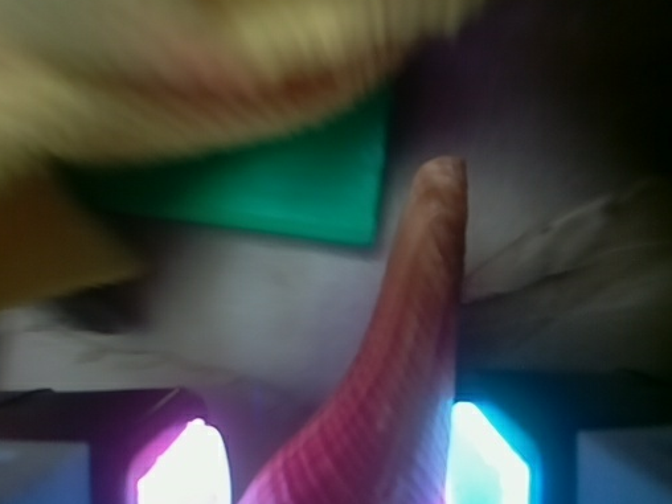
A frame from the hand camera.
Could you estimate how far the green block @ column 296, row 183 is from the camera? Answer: 7.9 cm.
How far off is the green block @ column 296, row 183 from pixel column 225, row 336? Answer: 3.8 cm.
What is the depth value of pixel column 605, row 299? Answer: 8.2 cm.
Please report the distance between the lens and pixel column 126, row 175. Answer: 8.2 cm.
